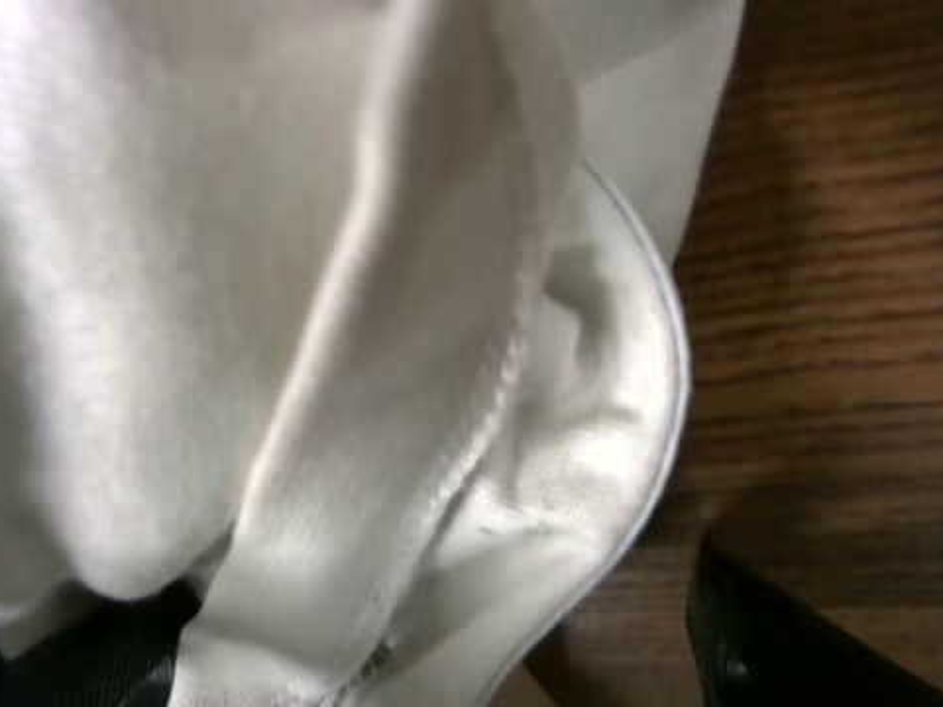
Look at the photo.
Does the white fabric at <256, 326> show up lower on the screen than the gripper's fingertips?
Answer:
No.
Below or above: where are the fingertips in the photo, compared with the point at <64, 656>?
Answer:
The fingertips appear above the point at <64, 656> in the photo.
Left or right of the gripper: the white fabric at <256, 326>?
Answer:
From the hand's current position, the white fabric at <256, 326> is to the left.
